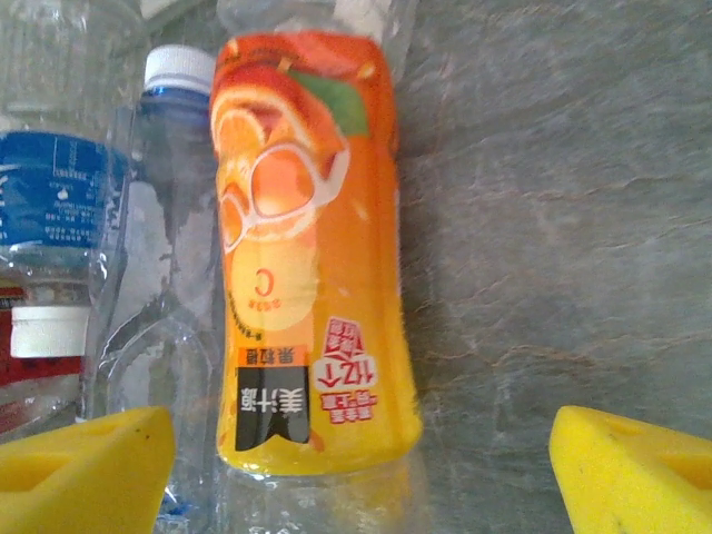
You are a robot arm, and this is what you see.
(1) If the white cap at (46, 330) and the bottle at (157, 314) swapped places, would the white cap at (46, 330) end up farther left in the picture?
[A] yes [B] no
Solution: [B] no
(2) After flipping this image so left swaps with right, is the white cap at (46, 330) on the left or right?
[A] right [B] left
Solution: [A] right
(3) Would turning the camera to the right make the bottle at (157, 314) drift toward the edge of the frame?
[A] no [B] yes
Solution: [B] yes
